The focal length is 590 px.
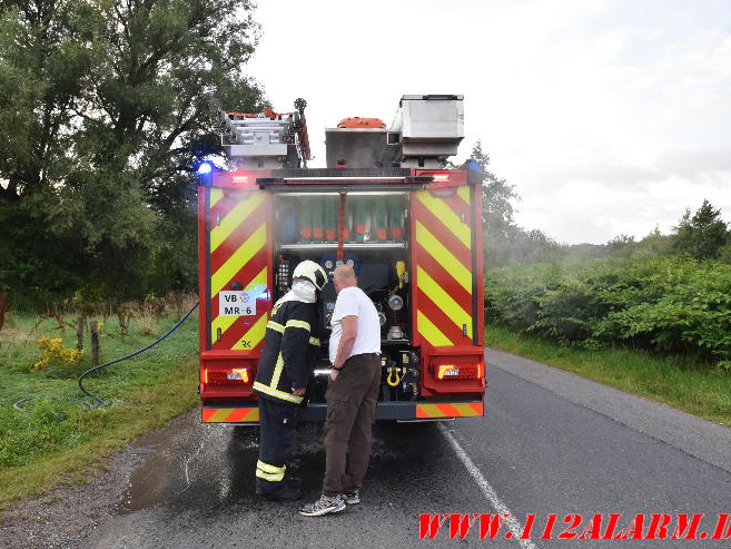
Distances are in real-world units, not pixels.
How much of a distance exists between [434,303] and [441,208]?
82 cm

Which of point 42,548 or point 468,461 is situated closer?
point 42,548

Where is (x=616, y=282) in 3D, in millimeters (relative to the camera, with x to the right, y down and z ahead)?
(4920, 152, 11516)

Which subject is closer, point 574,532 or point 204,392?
point 574,532

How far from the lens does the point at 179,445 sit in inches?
236

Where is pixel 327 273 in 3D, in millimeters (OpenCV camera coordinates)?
(-366, -11, 5703)

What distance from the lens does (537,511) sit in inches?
163

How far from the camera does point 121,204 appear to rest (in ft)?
59.3

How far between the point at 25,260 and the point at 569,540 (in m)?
21.0

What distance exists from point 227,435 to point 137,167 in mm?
16218

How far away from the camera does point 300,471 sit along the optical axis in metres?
5.11

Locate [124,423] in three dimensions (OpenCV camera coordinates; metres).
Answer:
(-2.75, 1.70, 6.70)

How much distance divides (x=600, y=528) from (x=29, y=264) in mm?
20690

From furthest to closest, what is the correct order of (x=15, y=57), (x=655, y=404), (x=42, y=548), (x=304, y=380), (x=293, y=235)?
(x=15, y=57), (x=655, y=404), (x=293, y=235), (x=304, y=380), (x=42, y=548)

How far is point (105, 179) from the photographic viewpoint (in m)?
18.2

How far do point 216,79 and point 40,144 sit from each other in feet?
22.2

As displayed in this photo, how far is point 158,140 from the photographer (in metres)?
22.2

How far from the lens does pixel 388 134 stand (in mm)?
6805

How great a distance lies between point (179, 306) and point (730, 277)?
17.5 metres

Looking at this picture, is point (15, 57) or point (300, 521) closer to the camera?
point (300, 521)

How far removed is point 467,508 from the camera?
4.22 meters

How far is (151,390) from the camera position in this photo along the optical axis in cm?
839

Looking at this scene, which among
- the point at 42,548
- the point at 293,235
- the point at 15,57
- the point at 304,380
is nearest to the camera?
the point at 42,548
